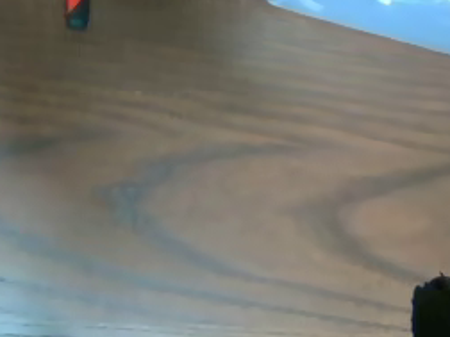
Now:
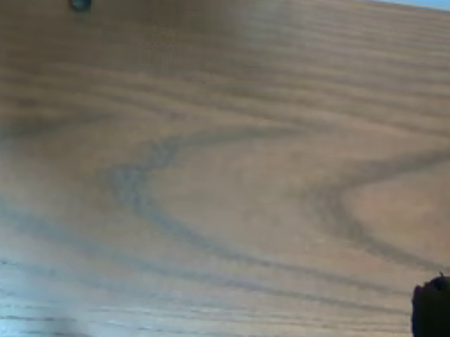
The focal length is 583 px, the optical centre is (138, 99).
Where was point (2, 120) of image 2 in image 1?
[0, 137]
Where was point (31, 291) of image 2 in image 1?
[29, 309]
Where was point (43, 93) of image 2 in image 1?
[41, 111]
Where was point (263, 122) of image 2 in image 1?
[259, 138]
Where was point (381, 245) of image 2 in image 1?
[377, 261]
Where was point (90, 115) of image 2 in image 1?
[87, 132]
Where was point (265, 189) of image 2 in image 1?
[261, 206]
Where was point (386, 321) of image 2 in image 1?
out of view
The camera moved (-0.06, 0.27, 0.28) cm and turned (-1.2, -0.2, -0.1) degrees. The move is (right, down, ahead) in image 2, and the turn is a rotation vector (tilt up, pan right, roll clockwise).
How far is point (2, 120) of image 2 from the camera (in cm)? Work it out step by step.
Same point in image 1: (0, 137)
Lens distortion: small
Corrected for the turn = (0, 137) rotated by (1.2, 0.2, 0.1) degrees = (2, 124)
Parallax in y = 124 − 120 = 4 px, too small to triangulate
Depth by eye ≈ 29.5 cm
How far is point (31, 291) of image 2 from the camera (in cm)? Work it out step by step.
Same point in image 1: (29, 309)
Lens distortion: small
Corrected for the turn = (29, 309) rotated by (1.2, 0.2, 0.1) degrees = (32, 295)
Parallax in y = 295 − 291 = 4 px, too small to triangulate
Depth by eye ≈ 28.6 cm
